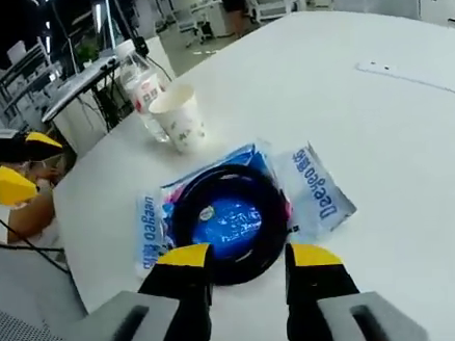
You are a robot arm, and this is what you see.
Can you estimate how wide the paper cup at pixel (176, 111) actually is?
5.4 centimetres

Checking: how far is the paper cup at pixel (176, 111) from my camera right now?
25.8 centimetres

